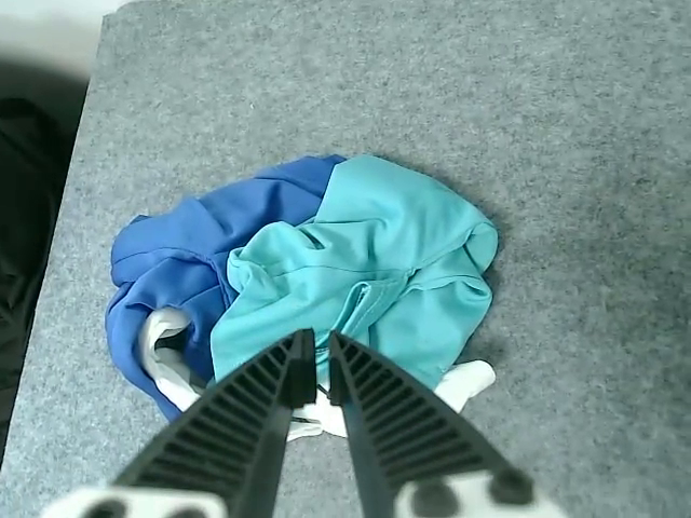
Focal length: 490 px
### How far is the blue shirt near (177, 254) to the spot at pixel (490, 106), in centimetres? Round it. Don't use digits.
Twenty-four centimetres.

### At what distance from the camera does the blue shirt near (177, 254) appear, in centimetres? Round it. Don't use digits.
Thirty-one centimetres.

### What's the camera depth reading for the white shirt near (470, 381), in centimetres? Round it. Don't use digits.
Twenty-eight centimetres.

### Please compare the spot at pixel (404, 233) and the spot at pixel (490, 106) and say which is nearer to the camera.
The spot at pixel (404, 233).

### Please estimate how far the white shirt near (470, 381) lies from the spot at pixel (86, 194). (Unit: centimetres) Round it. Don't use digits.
Thirty-nine centimetres.

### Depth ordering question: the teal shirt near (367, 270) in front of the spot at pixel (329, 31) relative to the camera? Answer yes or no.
Yes.

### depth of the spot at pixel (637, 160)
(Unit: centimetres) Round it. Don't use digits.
Thirty-two centimetres.

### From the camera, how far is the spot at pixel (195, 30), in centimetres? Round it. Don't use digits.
Forty-eight centimetres.

